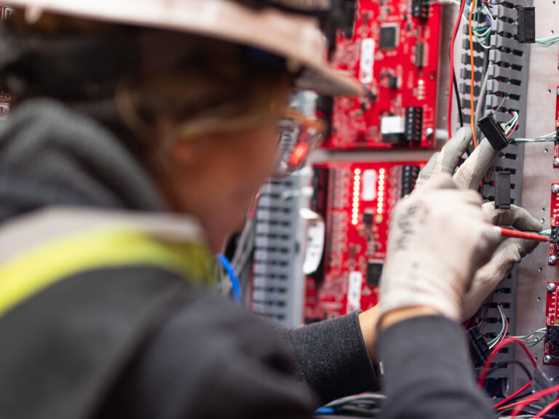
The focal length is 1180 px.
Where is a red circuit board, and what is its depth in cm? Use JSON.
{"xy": [354, 233], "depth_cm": 124.5}
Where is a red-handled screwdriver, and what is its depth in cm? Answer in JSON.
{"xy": [520, 234], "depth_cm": 101.4}
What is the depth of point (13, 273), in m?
0.630
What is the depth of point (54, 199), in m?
0.644
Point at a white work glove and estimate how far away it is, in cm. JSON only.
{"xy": [494, 215], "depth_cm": 105.7}
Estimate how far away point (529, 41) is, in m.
1.099
